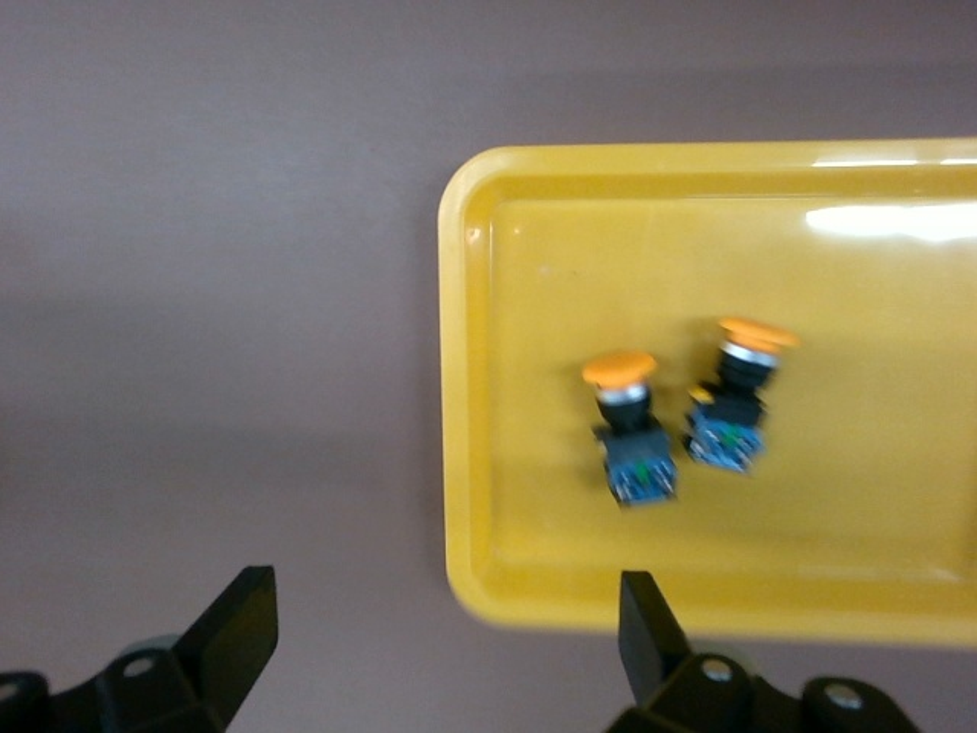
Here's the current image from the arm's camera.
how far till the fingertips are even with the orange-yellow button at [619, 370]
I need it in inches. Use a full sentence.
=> The axial distance from the jaws to the orange-yellow button at [619, 370] is 6 inches.
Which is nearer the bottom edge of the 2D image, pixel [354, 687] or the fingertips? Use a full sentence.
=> Pixel [354, 687] is nearer the bottom of the 2D image than the fingertips.
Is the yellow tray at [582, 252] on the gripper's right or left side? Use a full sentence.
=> The side of the gripper that the yellow tray at [582, 252] is on is the right.
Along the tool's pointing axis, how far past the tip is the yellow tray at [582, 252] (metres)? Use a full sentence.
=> The axial distance from the jaws to the yellow tray at [582, 252] is 0.18 metres.
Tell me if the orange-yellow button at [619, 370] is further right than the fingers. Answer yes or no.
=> yes
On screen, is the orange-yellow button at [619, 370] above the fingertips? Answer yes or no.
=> Yes.
